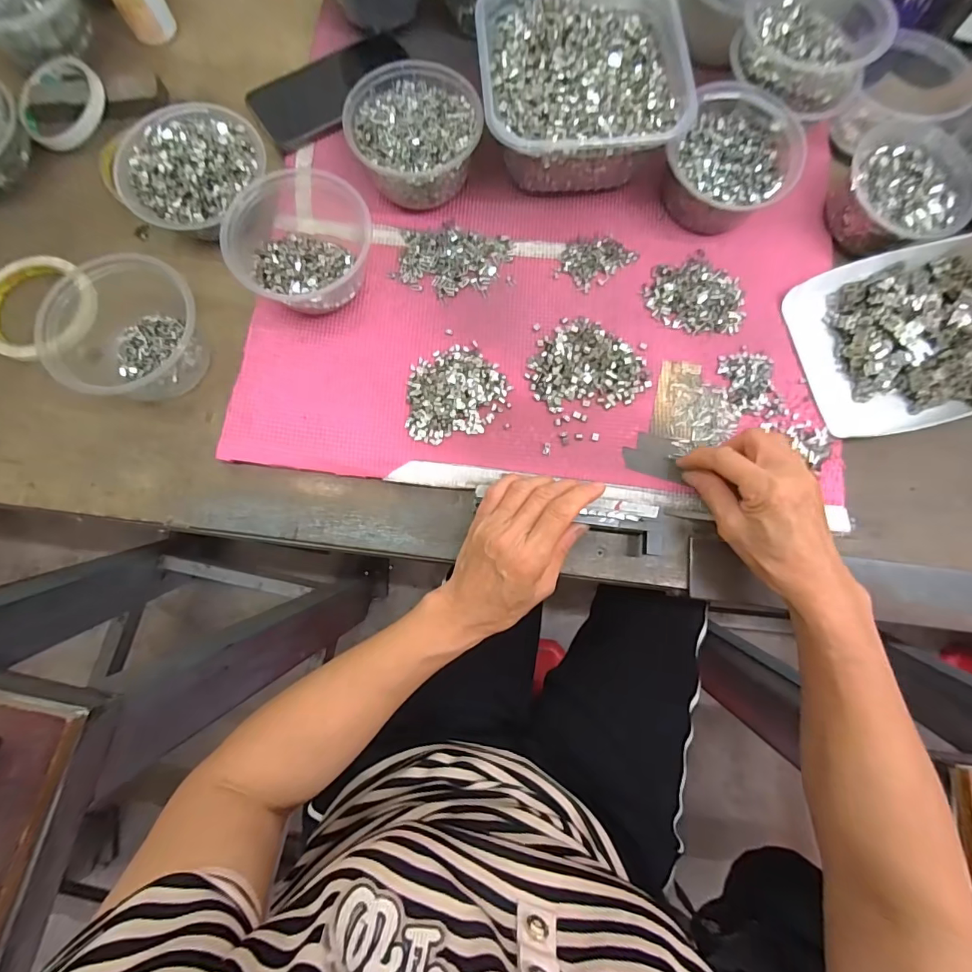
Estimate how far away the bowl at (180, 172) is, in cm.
41.0
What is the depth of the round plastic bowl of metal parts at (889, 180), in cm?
42.4
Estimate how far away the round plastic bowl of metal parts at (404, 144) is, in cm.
41.6
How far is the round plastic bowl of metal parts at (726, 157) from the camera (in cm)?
41.5
